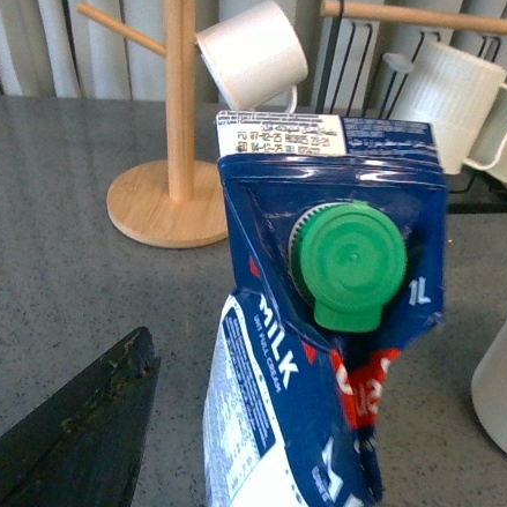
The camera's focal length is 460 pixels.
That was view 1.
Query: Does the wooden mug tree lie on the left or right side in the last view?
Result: left
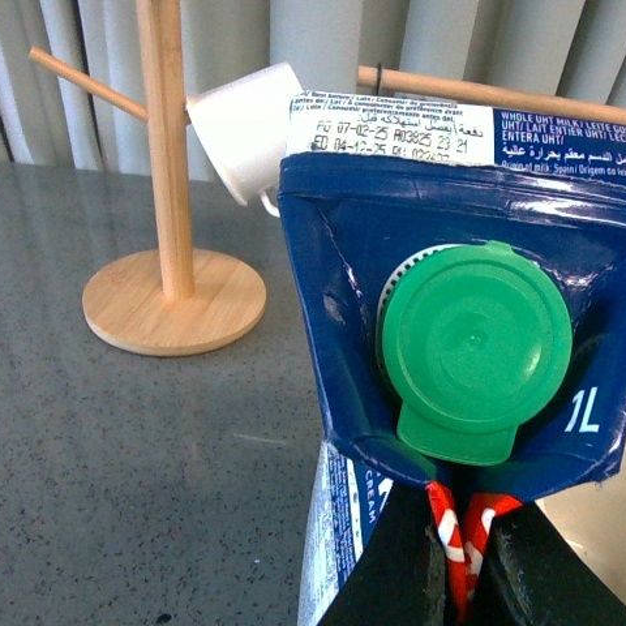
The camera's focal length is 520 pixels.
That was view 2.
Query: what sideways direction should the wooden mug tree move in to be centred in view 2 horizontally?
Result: right
